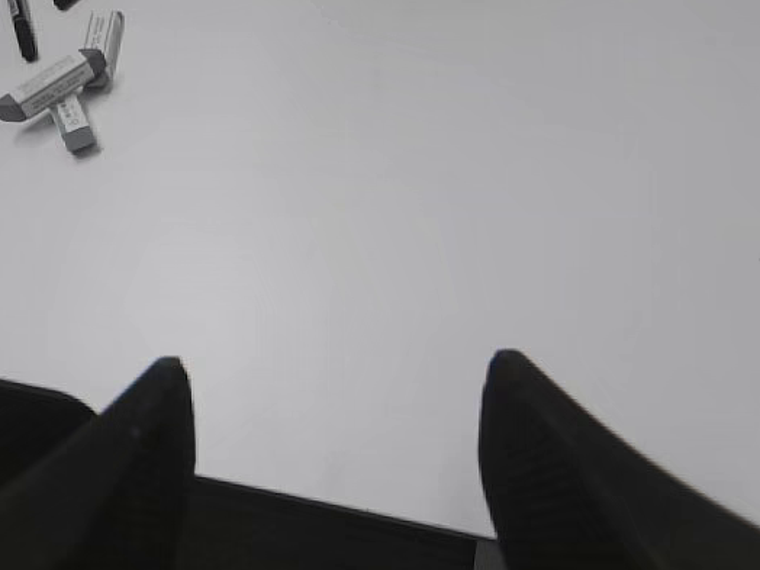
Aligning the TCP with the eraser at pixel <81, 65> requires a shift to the left.
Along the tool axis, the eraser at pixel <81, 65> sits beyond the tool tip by 0.310 m.
